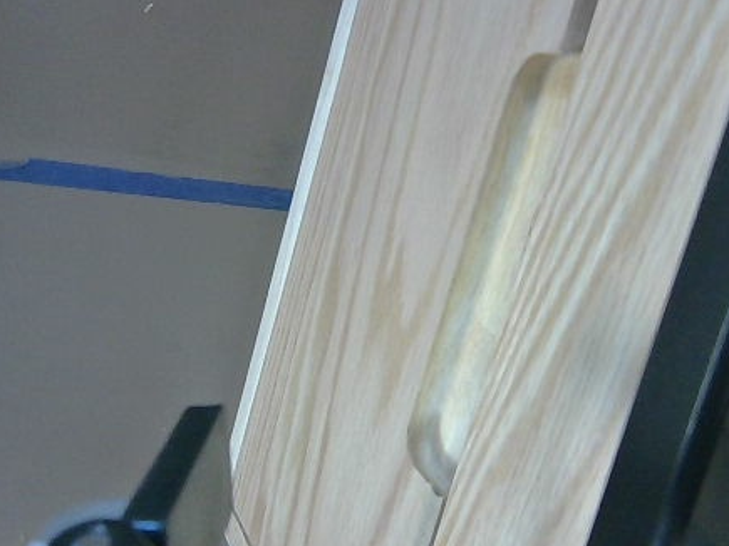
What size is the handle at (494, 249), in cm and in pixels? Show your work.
True size ≈ 12.2 cm
Opposite edges: (427, 478), (552, 54)
Apparent size = √((552 − 427)² + (478 − 54)²) = 442 px
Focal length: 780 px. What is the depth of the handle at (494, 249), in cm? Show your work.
Depth = focal length × true size / apparent size = 780 × 12.2 / 442 = 21.5 cm
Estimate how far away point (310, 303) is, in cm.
31.4
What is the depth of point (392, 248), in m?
0.262
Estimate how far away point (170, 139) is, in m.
0.320
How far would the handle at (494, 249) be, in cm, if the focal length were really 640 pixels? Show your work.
Depth = focal length × true size / apparent size = 640 × 12.2 / 442 = 17.7 cm
